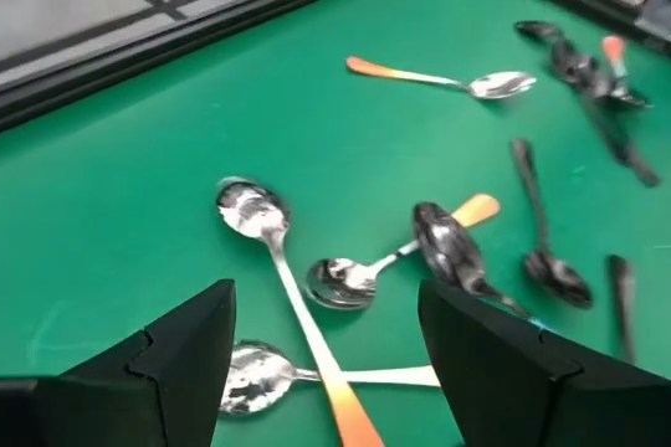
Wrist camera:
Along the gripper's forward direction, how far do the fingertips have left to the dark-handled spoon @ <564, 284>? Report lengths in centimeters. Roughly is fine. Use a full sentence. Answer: Ignoring sideways offset, the dark-handled spoon @ <564, 284> is ahead of the fingertips along the gripper's pointing direction by 12 cm.
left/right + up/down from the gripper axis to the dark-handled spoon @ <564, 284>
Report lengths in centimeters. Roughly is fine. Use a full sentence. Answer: The alignment correction needed for the dark-handled spoon @ <564, 284> in the gripper's frame is 15 cm right and 6 cm down.
